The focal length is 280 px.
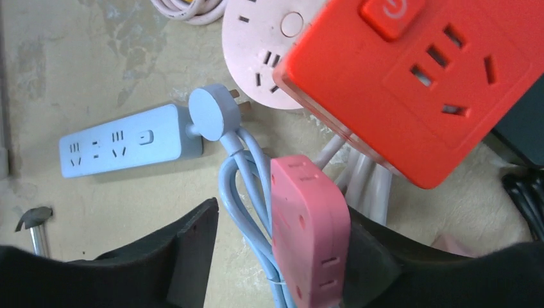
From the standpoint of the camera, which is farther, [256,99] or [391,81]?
[256,99]

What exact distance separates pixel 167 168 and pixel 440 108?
23.0 cm

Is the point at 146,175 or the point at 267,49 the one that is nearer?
the point at 267,49

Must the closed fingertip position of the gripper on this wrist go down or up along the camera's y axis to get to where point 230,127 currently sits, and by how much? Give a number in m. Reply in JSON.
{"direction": "up", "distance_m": 0.046}

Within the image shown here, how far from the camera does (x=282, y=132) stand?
0.20 meters

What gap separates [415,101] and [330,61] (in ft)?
0.09

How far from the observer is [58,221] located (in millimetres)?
344

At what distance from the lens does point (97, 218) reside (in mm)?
306

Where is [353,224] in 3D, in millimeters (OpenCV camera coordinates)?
(28, 24, 101)

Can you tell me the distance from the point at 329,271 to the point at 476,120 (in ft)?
0.22

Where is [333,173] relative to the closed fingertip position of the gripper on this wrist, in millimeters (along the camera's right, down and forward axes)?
(39, -16, 36)

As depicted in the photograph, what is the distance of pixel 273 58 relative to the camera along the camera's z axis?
0.17 metres

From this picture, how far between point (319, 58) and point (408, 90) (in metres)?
0.03

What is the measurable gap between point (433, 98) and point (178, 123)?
178mm

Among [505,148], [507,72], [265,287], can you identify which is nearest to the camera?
[507,72]

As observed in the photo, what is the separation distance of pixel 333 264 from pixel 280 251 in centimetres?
4.1

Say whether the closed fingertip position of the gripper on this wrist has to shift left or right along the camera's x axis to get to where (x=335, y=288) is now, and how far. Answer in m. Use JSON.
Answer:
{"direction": "right", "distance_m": 0.024}

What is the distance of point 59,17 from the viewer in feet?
1.08

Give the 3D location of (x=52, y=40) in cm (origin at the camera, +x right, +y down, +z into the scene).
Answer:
(-27.6, -14.5, 33.8)

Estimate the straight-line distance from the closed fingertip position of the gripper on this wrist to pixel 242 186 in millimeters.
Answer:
75

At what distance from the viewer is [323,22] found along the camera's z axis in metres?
0.07

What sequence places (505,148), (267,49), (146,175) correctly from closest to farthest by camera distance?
(505,148), (267,49), (146,175)

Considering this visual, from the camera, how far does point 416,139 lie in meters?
0.08

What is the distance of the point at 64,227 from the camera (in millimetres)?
338

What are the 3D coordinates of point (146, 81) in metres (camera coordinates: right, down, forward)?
(-0.124, -0.073, 0.264)

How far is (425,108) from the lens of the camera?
0.08 meters

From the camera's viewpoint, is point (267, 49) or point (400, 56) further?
point (267, 49)
